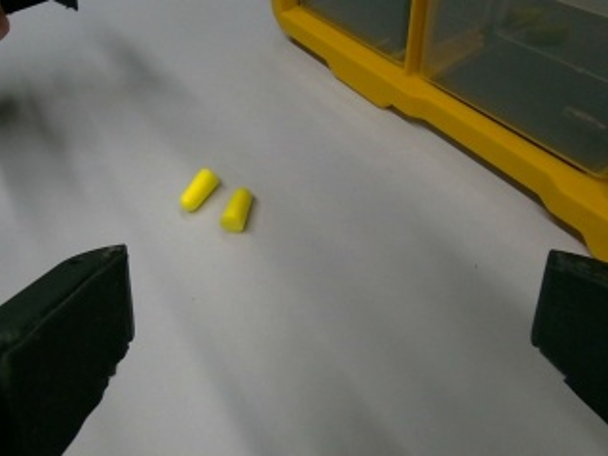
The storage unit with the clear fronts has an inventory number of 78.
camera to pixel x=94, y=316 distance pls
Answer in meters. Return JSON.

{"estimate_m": 0.071}

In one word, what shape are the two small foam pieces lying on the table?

Cylindrical

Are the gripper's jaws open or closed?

The gripper's jaws are open, with a wide gap between them.

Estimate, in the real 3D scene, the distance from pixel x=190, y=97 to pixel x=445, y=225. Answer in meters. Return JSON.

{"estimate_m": 0.198}

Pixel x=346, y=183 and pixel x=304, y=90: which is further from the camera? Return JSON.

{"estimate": "pixel x=304, y=90"}

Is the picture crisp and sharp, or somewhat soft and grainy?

The picture is somewhat soft and grainy.

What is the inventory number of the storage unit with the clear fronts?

Its inventory number is 78.

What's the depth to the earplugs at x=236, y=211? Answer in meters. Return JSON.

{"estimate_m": 0.212}

